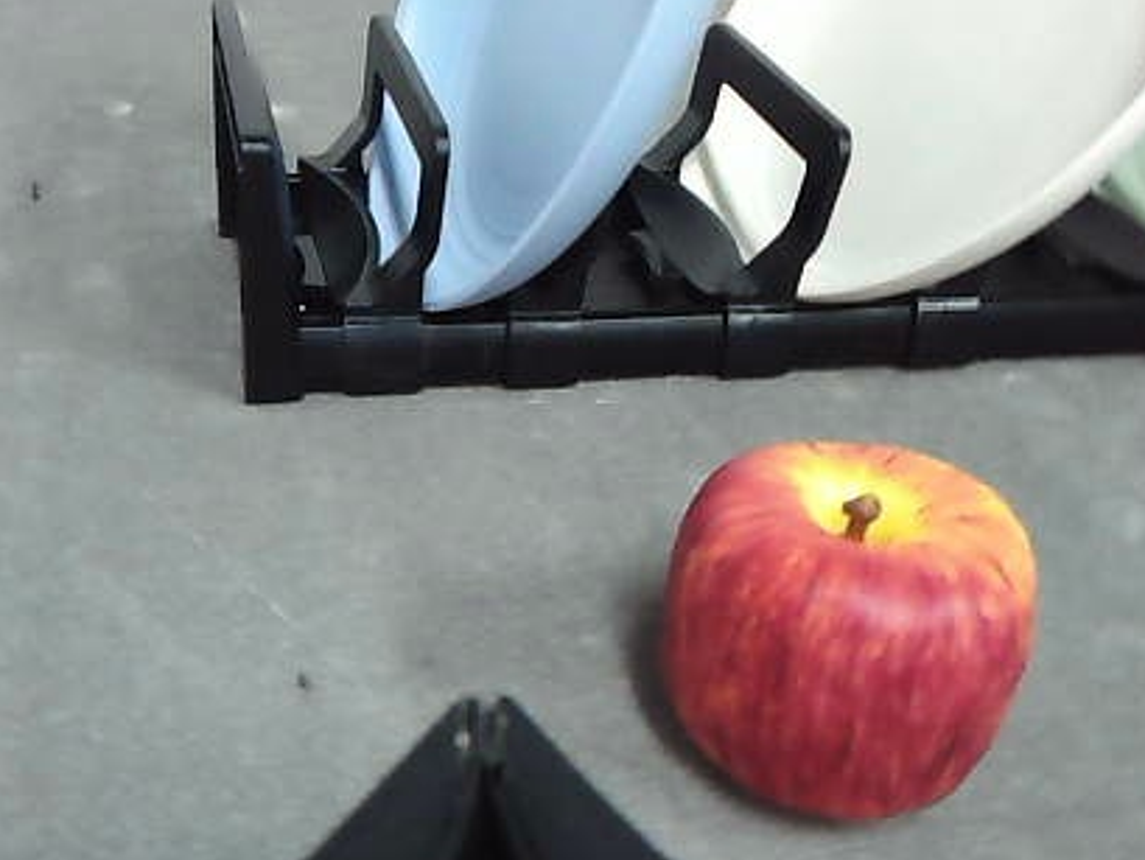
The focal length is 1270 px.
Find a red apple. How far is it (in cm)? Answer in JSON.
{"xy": [849, 581], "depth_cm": 23.4}
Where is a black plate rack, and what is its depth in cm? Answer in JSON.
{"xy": [650, 298], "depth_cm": 43.5}
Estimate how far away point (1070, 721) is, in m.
0.299
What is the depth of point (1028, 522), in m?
0.362
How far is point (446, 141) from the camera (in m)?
0.349
